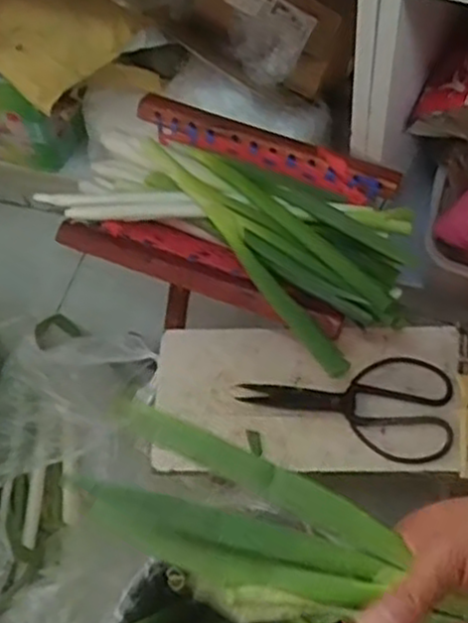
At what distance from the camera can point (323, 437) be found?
2.417ft

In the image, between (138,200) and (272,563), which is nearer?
(272,563)

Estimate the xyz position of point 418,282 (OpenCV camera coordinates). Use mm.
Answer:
(234, -37, 940)

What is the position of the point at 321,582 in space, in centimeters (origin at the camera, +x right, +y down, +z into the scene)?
(5.1, 15.8, 45.0)

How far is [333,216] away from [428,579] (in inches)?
15.36

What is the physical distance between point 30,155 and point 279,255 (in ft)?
1.639

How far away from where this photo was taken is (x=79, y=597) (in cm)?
82.3

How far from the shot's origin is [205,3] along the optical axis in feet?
2.889

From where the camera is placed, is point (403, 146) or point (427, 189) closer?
point (403, 146)

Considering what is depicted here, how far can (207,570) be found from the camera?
19.08 inches

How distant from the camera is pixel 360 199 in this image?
0.769m

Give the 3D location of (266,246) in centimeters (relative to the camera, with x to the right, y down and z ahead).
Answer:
(3.2, -6.3, 71.8)

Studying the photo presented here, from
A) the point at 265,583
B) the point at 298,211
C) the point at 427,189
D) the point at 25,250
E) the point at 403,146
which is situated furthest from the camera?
the point at 25,250

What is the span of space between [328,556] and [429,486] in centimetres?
28.9

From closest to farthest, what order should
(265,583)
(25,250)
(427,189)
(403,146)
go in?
(265,583) < (403,146) < (427,189) < (25,250)

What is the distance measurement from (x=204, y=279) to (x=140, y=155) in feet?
0.572

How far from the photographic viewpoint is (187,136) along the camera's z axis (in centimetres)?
82.2

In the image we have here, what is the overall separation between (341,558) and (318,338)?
0.272 m

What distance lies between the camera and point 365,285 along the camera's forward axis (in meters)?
0.675

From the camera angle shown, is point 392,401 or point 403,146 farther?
point 403,146

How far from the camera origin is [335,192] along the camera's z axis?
775 millimetres

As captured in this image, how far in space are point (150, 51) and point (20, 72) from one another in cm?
16.3

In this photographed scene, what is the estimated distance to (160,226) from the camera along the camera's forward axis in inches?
30.99
